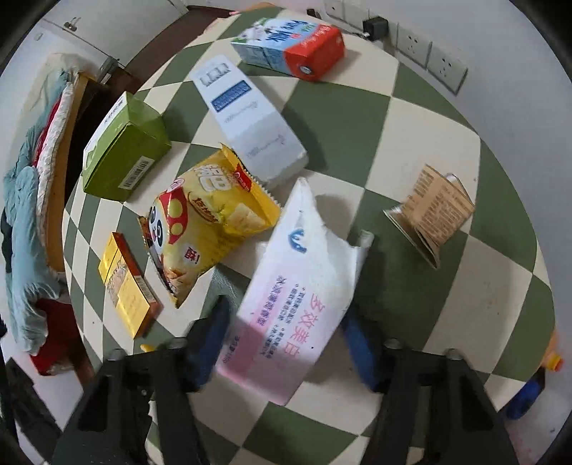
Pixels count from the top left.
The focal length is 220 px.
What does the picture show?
A gripper holds a white and pink packet above a round checkered table with several small boxes and packets on it.
please estimate depth for the brown folded paper packet at x=432, y=211
Tell me briefly.
0.106 m.
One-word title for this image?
Grasping
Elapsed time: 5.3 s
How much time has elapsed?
The elapsed time is 5.3 s.
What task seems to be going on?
Picking up or placing a packet
